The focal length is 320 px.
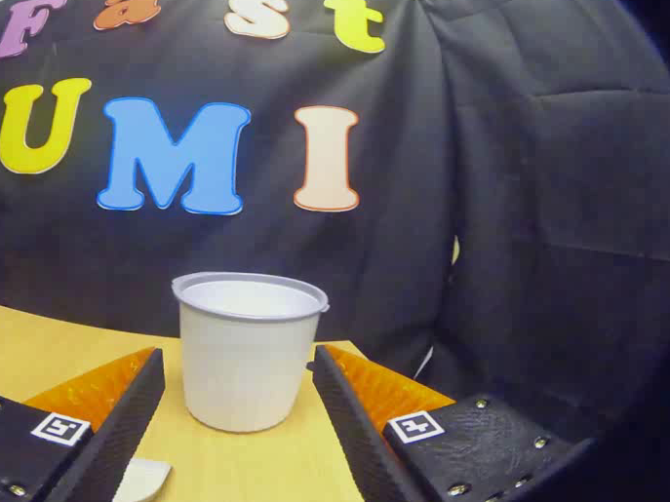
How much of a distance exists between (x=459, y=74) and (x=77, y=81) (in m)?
0.925

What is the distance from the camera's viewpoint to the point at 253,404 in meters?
0.349

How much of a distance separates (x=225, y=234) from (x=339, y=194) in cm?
26.4

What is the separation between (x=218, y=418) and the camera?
35.6 centimetres

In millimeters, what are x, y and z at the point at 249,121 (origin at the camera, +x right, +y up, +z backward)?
(-163, 309, -605)

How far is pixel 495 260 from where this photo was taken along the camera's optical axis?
673mm

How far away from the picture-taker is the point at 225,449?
1.101 ft

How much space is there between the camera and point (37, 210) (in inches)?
18.70

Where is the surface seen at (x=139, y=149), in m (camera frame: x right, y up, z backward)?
(-0.384, 0.242, -0.538)

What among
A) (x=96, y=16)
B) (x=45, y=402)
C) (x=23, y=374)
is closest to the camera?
(x=45, y=402)

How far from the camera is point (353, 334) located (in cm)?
76.3

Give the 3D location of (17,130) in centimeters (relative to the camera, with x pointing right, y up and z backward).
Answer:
(-70.6, 33.5, -41.6)

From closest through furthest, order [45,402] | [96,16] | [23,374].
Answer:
[45,402]
[23,374]
[96,16]

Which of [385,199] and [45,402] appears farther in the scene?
[385,199]

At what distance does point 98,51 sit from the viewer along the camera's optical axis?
1.488 ft

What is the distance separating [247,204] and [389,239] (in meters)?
0.334

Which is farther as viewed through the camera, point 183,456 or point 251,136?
point 251,136

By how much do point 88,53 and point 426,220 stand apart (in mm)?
936

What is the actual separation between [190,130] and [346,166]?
345mm

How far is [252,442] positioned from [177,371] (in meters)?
0.229

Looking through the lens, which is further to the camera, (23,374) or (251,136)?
(251,136)

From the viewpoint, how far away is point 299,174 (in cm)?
65.9

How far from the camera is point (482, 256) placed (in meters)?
0.699
